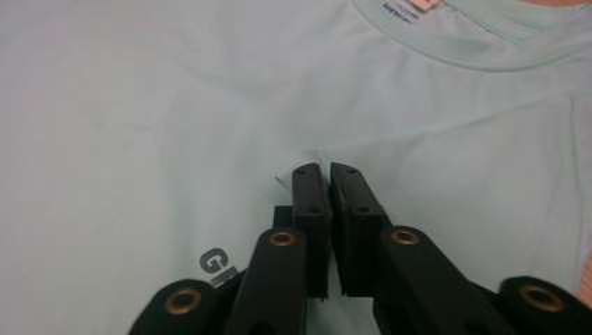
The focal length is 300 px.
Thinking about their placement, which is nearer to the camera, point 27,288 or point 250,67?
point 27,288

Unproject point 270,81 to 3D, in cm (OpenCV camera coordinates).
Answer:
(-1.1, -3.8, 13.6)

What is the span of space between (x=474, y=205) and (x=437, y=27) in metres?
0.093

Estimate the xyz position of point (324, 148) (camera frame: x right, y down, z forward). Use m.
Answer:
(0.012, -0.008, 0.122)

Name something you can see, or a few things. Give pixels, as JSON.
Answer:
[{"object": "neck band", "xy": [453, 48]}, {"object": "shirt cloth", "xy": [289, 168]}]

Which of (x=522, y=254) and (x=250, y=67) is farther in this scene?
(x=250, y=67)

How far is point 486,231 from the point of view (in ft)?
0.362

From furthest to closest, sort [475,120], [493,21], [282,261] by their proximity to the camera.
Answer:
1. [493,21]
2. [475,120]
3. [282,261]

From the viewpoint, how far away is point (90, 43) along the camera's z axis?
144mm

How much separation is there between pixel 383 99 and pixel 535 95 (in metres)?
0.067

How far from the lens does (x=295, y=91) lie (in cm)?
13.4

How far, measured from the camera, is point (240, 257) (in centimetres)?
10.5

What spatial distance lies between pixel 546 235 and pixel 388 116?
7.2cm

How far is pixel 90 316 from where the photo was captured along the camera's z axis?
0.098 meters

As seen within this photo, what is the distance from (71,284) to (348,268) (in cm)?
9.4

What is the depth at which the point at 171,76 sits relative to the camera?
0.137 metres

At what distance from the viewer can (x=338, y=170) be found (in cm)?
9.2

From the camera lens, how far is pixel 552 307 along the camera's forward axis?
0.165ft
